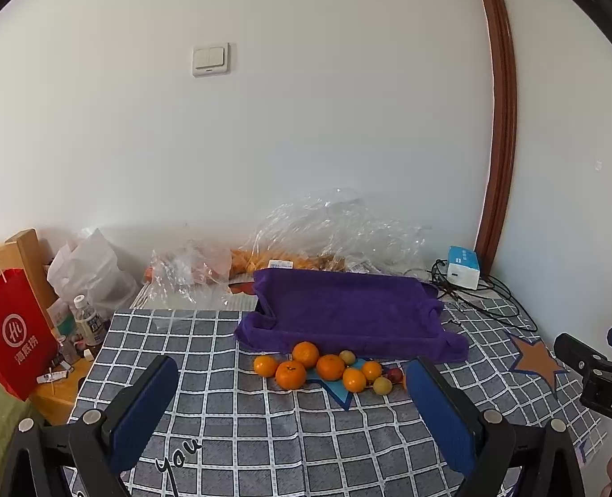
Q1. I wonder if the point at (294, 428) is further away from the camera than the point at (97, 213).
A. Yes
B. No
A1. B

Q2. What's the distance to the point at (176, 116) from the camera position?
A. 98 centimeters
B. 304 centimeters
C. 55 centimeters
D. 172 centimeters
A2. C

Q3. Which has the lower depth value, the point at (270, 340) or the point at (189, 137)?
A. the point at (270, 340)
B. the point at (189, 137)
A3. A

